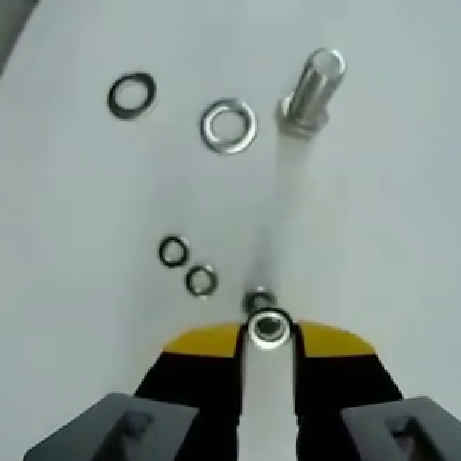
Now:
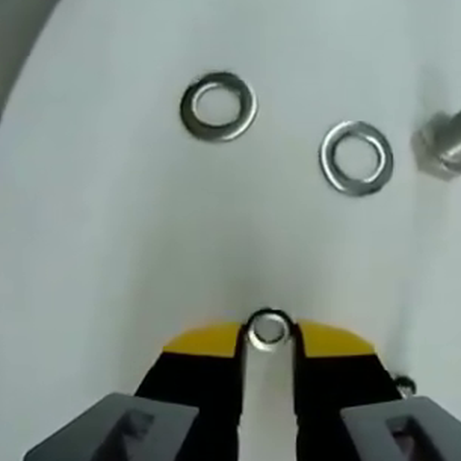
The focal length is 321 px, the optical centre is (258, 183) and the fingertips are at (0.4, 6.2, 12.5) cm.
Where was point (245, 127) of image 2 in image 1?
[151, 109]
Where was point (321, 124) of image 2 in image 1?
[202, 101]
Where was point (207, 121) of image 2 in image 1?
[126, 107]
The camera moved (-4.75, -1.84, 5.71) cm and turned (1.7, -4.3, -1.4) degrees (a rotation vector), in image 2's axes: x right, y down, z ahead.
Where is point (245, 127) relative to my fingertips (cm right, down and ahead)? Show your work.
Same point in image 1: (151, 109)
Lens distortion: too large to triangulate
Depth by eye: about 14.4 cm
Right of the camera = (x - centre x) * depth / focal length = (245 - 258) * 14.4 / 321 = -0.6 cm
Down from the camera = (y - centre y) * depth / focal length = (127 - 183) * 14.4 / 321 = -2.5 cm
Offset = (right, down, depth) - fingertips = (-0.6, -2.5, 14.4) - (0.4, 6.2, 12.5) = (-1.0, -8.7, 1.9) cm
Between the fingers? no
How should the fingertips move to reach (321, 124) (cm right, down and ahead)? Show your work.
Same point in image 1: (202, 101)
Lens distortion: small
With the camera's turn undone = (202, 101) rotated by (-1.7, 4.3, 1.4) degrees = (229, 111)
Disparity in x = 229 - 321 = -92 px
Pixels from centre = 229 - 258 = -29 px
Depth = (focal length * move right - pixels from centre * move ahead) / disparity = (321 * (-4.75) - (-29) * 5.71) / (-92) = (-1524.75 - (-165.59)) / (-92) = -1359.16 / (-92) = 14.8 cm
Right of the camera: about 3.0 cm
Down from the camera: about -2.8 cm
Offset = (right, down, depth) - fingertips = (3.0, -2.8, 14.8) - (0.4, 6.2, 12.5) = (2.6, -9.0, 2.3) cm
Between the fingers? no
